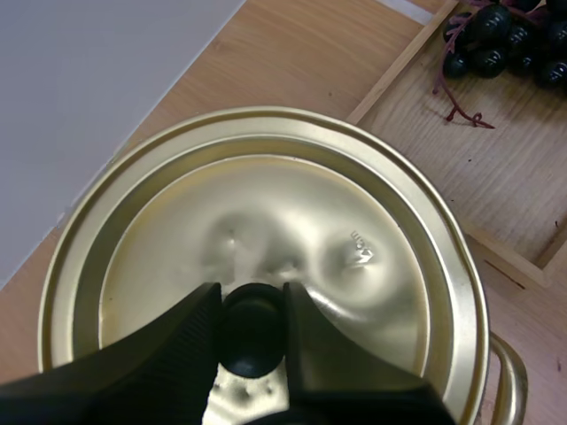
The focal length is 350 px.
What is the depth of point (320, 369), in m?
0.06
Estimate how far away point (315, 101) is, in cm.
27.2
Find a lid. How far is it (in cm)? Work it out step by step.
Position in the image: (275, 197)
Edges: (67, 225), (477, 279)
Span in the image = √((477 - 67)² + (279 - 225)²) = 414 px
Physical span ≈ 16.0 cm
Depth = focal length · physical span / span in the image = 350 · 16.0 / 414 = 13.5 cm
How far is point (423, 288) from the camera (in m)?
0.14
